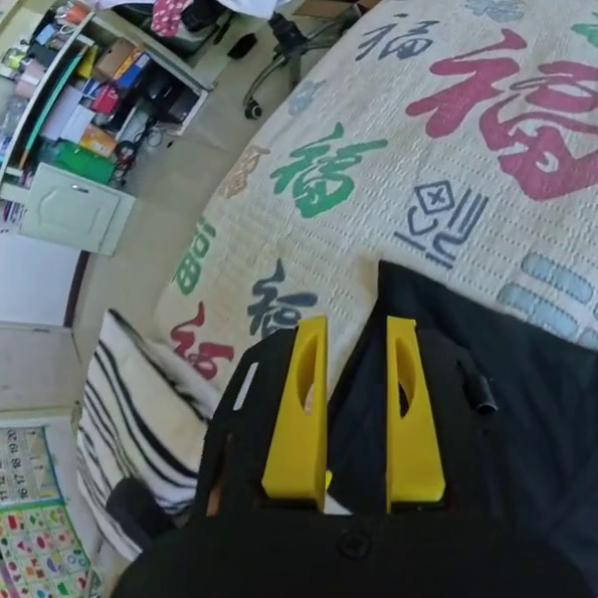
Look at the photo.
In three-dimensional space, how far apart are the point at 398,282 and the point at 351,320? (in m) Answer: About 0.046 meters.
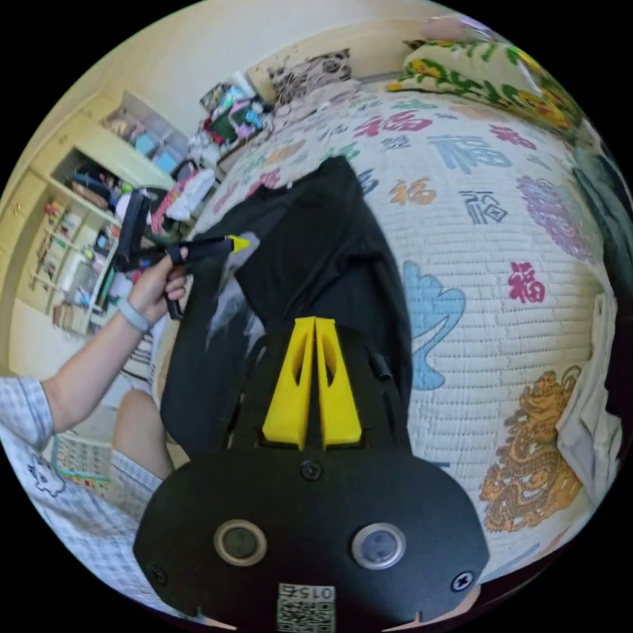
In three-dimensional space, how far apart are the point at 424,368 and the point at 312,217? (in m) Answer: About 0.303 meters.
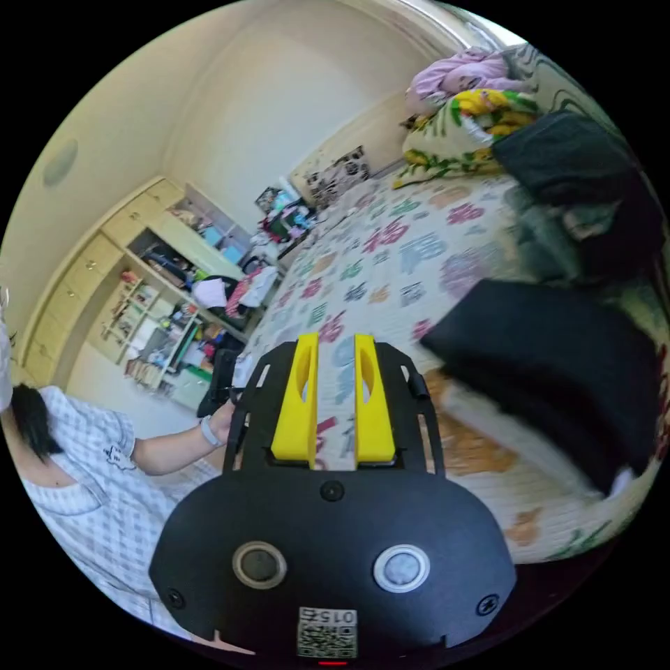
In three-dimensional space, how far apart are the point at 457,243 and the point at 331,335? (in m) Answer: About 0.521 meters.
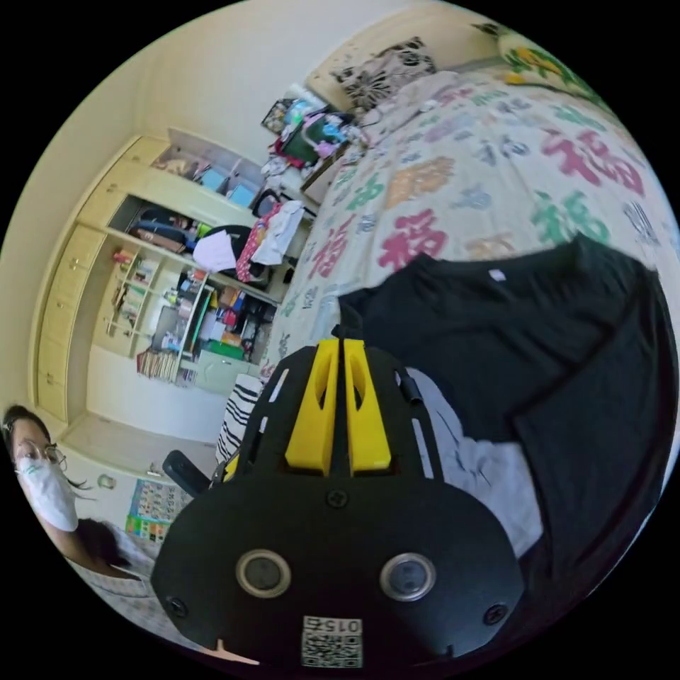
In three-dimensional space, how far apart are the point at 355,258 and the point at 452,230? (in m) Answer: About 0.241 meters.
